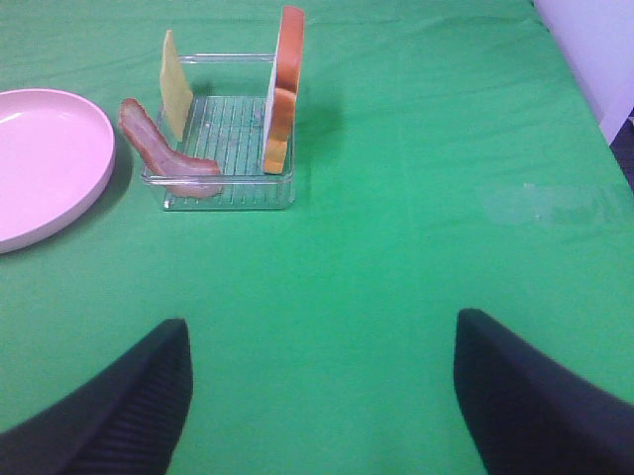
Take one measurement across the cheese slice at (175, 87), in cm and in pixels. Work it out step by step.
Actual size ≈ 9.7 cm
Opposite edges: (166, 33), (183, 130)
Apparent size = √((183 − 166)² + (130 − 33)²) = 98 px
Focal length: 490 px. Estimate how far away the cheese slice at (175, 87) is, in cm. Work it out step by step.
Distance = focal length × actual size / apparent size = 490 × 9.7 / 98 = 48.5 cm
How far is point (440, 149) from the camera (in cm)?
51.8
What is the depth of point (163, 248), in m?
0.44
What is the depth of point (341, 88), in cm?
58.5
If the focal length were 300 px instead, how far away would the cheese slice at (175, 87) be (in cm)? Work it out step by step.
Distance = focal length × actual size / apparent size = 300 × 9.7 / 98 = 29.7 cm
